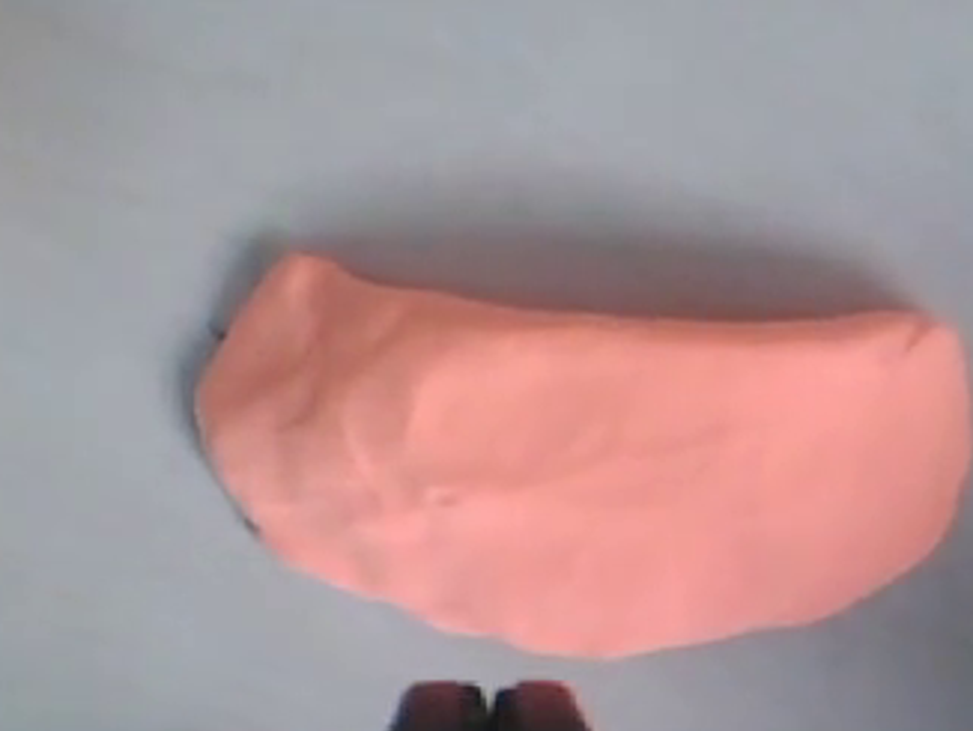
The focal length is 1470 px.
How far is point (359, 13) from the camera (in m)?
0.17
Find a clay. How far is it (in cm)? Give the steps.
Pixel: (562, 484)
Edge pixels: (203, 433), (958, 504)
Size in the image = √((958 - 203)² + (504 - 433)²) = 758 px
Real size ≈ 8.9 cm
Depth = focal length · real size / size in the image = 1470 · 8.9 / 758 = 17.3 cm
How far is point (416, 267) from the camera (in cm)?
17.6
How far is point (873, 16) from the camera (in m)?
0.16
